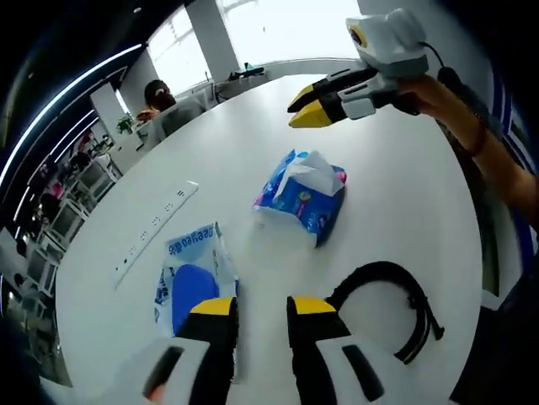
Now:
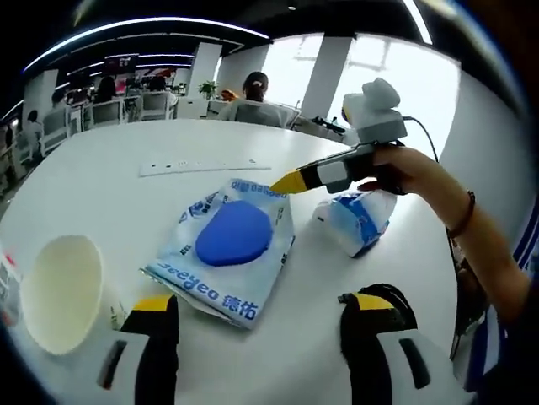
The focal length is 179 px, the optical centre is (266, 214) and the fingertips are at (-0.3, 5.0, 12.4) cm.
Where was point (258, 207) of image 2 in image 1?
[196, 263]
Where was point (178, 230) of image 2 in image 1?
[160, 330]
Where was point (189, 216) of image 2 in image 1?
[159, 308]
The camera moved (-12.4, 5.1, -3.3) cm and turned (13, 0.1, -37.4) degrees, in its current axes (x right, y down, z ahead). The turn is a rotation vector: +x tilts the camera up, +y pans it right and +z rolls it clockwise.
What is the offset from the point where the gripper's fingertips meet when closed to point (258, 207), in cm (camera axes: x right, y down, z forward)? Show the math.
Same point in image 1: (196, 263)
Lens distortion: small
With the camera's turn undone = (196, 263) rotated by (-13, -0.1, 37.4) degrees = (162, 249)
Shift in x = 162 - 258 = -96 px
Pixels from centre = 162 - 266 = -104 px
Depth = (focal length × move right - pixels from centre × move ahead) / shift = (179 × (-12.4) - (-104) × (-3.3)) / (-96) = (-2219.6 - 343.2) / (-96) = -2562.8 / (-96) = 26.7 cm
Right of the camera = (x - centre x) × depth / focal length = (258 - 266) × 26.7 / 179 = -1.2 cm
Down from the camera = (y - centre y) × depth / focal length = (207 - 214) × 26.7 / 179 = -1.0 cm
Offset = (right, down, depth) - fingertips = (-1.2, -1.0, 26.7) - (-0.3, 5.0, 12.4) = (-0.9, -6.0, 14.3) cm
If I closed now, would that point be between the fingertips? no
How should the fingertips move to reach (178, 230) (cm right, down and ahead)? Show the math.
Same point in image 1: (160, 330)
Lens distortion: too large to triangulate
Estimated depth ≈ 18.2 cm
Right of the camera ≈ -9.9 cm
Down from the camera ≈ 1.9 cm
Offset = (right, down, depth) - fingertips = (-9.9, 1.9, 18.2) - (-0.3, 5.0, 12.4) = (-9.6, -3.1, 5.8) cm
If I closed now, would that point be between the fingertips? no
